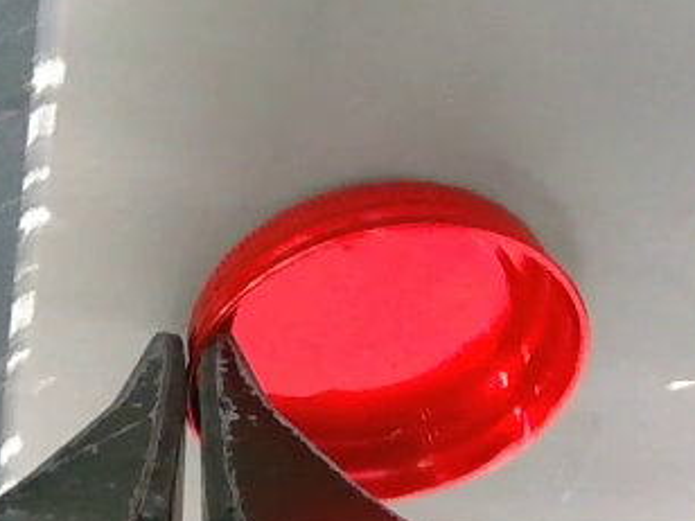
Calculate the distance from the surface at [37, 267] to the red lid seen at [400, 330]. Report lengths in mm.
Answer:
63 mm
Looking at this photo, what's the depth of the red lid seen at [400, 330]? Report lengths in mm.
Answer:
157 mm
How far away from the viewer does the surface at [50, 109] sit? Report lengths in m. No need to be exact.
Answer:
0.13 m
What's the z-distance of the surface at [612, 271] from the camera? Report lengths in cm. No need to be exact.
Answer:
16 cm
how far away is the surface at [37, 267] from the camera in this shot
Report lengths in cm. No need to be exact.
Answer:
14 cm
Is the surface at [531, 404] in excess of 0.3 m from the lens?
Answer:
no
